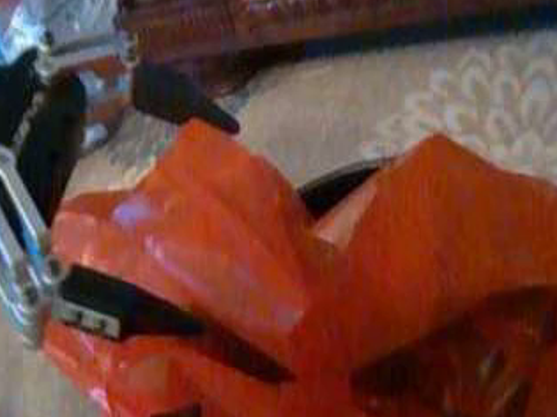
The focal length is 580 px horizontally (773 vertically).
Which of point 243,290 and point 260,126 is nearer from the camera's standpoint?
point 243,290

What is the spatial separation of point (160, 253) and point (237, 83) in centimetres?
81.7

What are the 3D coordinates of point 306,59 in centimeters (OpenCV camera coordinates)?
(5.0, -19.3, 100.9)

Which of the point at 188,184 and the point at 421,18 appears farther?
the point at 421,18

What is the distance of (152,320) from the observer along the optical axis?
23.1cm

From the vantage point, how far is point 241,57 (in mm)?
1024

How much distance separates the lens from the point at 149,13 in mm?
977

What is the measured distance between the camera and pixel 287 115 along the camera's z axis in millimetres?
934

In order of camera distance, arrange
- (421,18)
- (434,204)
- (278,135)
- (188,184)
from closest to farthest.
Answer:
(434,204) < (188,184) < (421,18) < (278,135)

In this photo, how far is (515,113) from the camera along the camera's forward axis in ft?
2.419

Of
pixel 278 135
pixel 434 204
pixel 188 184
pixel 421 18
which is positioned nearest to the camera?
pixel 434 204

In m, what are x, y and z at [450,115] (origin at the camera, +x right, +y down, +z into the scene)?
(0.232, -0.094, 0.783)

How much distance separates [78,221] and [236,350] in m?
0.094

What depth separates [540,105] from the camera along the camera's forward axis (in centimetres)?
72.9

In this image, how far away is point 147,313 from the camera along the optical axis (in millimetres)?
233

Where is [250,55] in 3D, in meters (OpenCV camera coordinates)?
(-0.050, -0.203, 1.033)

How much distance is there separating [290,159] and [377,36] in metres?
0.235

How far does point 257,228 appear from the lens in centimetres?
23.9

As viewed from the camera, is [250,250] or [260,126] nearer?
[250,250]

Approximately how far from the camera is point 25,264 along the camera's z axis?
231 millimetres

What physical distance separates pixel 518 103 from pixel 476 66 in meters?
0.093

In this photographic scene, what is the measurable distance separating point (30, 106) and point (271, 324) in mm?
140

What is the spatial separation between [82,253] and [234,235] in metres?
0.077
